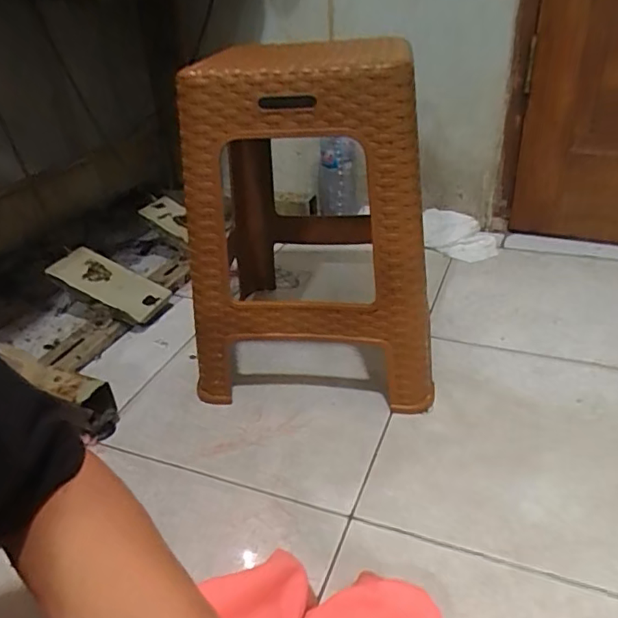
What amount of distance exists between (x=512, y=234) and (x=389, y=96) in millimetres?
784

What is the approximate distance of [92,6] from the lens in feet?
3.59

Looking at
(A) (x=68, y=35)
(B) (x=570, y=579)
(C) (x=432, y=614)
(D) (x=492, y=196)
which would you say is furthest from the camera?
(D) (x=492, y=196)

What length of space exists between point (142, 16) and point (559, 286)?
0.98 m

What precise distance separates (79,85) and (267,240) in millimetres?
493

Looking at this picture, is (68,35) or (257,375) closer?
(257,375)

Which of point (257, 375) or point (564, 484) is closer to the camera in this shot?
point (564, 484)

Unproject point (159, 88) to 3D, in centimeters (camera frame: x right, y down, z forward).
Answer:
(-32.4, -47.9, 117.0)

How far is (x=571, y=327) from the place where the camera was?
94.2 centimetres

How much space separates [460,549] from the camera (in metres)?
0.60

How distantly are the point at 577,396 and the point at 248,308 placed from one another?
502 millimetres

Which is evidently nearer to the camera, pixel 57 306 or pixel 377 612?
pixel 377 612

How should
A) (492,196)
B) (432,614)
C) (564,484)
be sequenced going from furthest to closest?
1. (492,196)
2. (564,484)
3. (432,614)

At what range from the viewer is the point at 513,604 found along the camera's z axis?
0.55 metres

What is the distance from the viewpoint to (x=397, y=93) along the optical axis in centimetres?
58.8

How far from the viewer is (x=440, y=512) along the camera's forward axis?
0.63 meters

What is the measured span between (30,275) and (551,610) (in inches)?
48.83

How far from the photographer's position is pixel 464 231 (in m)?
1.23

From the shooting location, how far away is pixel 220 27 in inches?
40.16

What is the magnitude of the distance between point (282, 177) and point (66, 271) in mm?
555

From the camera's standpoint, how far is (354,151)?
1.09 metres

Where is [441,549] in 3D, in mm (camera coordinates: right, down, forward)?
(147, 268, 598)

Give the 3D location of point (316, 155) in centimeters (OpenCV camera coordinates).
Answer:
(1.6, -33.8, 118.3)
